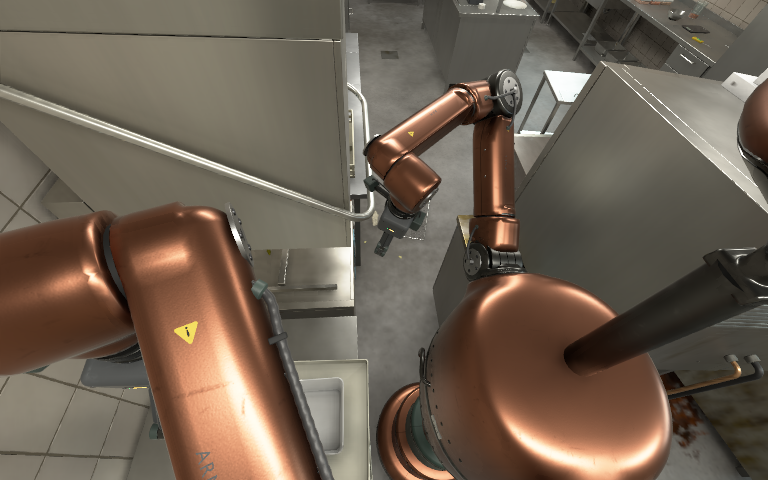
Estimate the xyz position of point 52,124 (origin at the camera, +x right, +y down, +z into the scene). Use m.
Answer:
(-0.590, -0.205, 0.564)

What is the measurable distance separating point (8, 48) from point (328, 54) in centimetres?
46.4

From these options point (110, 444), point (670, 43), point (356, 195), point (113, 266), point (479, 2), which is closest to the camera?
point (113, 266)

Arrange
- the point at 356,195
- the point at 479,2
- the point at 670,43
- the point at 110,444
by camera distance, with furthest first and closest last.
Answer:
the point at 670,43 → the point at 479,2 → the point at 356,195 → the point at 110,444

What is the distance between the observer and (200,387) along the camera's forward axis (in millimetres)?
163

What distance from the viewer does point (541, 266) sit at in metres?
1.20

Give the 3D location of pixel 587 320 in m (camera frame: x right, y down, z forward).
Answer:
(0.359, 0.142, 0.560)

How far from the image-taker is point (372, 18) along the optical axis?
5145 mm

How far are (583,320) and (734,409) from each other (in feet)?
6.71

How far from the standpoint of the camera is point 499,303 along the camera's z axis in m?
0.57

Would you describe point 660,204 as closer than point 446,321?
No

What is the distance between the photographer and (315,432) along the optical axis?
182 millimetres

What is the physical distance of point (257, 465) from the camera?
16.0 centimetres

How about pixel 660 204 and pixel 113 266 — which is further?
pixel 660 204

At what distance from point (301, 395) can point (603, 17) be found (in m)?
6.83

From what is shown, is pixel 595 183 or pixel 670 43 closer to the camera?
pixel 595 183

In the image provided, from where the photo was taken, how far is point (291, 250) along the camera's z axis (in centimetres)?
145.6

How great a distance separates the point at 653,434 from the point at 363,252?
2.10m

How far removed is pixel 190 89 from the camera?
1.745 ft

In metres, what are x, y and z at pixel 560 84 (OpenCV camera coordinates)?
(1.439, -1.268, 2.584)

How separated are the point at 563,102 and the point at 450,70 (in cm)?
161.3

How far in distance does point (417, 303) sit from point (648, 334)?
190.9 cm

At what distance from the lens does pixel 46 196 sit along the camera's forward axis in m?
0.72
